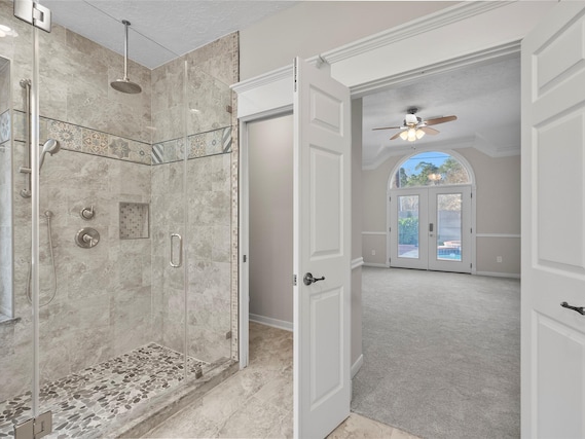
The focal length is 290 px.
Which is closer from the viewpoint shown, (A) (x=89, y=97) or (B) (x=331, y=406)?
(B) (x=331, y=406)

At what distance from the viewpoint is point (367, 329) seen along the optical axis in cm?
335

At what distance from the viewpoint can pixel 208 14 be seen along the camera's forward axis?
227cm

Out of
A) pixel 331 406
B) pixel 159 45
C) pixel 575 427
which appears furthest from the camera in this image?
pixel 159 45

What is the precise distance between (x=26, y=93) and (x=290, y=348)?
291cm

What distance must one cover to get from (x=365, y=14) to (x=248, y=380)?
108 inches

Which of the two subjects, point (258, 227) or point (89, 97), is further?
point (258, 227)

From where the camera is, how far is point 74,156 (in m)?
2.41

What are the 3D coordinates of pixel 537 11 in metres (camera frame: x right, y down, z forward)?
(1.18, -1.00, 1.38)

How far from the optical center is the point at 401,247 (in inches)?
291

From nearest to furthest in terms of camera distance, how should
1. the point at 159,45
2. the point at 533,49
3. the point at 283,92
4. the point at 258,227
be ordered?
1. the point at 533,49
2. the point at 283,92
3. the point at 159,45
4. the point at 258,227

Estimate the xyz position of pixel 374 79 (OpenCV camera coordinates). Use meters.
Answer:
(0.51, -0.87, 1.81)

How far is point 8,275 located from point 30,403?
33.3 inches

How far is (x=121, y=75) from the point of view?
2.76 metres

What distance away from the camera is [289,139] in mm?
3266

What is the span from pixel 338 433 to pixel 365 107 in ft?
13.6

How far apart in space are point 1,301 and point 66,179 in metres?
0.97

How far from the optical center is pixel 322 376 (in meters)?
1.65

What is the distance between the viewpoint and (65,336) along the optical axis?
2349 millimetres

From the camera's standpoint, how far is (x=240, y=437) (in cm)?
169

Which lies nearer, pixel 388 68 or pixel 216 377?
pixel 388 68

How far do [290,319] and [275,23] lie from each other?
2863mm

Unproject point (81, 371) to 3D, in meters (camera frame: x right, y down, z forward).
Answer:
(-1.73, 1.25, 2.40)
